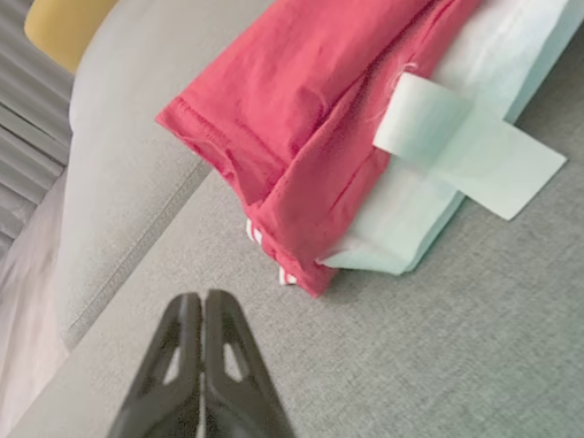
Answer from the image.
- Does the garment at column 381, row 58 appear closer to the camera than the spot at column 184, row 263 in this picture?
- Yes.
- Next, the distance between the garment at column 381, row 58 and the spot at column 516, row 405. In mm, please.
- 127 mm.
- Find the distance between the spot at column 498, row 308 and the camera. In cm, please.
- 17 cm.
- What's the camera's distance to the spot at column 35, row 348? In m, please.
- 1.86 m.
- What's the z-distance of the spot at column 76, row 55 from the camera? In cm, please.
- 265 cm.
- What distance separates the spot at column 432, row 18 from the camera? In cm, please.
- 21 cm.
